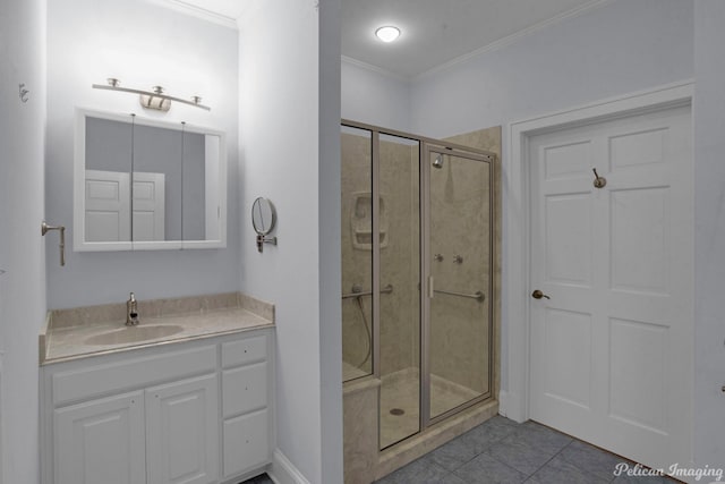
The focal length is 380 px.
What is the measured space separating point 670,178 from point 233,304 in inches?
105

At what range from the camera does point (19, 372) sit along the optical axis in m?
1.01

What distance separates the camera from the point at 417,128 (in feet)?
11.2

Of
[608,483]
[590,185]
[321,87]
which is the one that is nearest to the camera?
[321,87]

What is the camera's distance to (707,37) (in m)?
1.47

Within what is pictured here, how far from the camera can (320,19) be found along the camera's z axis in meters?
1.69

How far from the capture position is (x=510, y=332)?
8.91 ft

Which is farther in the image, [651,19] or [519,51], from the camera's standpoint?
[519,51]

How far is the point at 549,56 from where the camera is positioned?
2486 mm

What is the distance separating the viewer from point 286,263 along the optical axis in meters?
1.96

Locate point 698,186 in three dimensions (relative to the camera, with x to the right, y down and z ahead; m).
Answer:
(1.34, -0.22, 1.51)

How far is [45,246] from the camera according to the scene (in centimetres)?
187

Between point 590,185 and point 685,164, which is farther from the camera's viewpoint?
point 590,185

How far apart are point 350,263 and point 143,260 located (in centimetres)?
119

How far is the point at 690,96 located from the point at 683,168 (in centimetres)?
36

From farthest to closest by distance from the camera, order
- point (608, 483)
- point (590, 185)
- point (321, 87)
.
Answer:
point (590, 185), point (608, 483), point (321, 87)

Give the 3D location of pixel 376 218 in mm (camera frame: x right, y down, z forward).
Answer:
(81, -136, 2170)

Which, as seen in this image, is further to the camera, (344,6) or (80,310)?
(344,6)

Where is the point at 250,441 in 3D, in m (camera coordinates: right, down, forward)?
(-0.58, 1.04, 1.97)

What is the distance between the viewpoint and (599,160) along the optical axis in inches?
92.0

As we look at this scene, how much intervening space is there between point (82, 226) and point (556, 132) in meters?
2.87

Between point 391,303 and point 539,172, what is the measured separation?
4.52 feet

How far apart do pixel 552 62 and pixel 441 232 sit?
132cm
